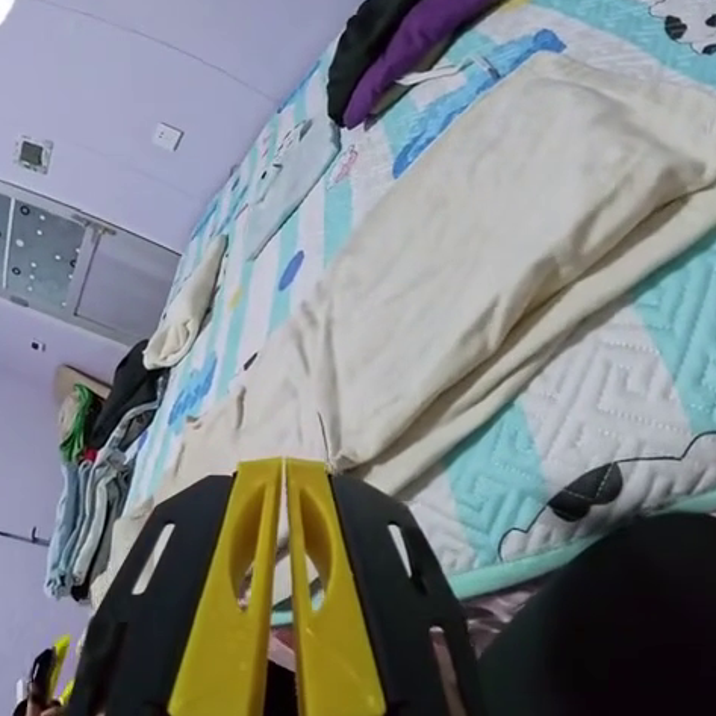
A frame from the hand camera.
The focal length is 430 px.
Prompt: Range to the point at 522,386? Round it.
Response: 0.24 meters.

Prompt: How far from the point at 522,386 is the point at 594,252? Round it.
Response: 0.08 meters.

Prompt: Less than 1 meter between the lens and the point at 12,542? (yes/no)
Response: No.

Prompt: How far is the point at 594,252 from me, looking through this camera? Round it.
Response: 0.21 meters.

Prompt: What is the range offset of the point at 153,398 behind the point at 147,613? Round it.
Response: 0.99 meters.

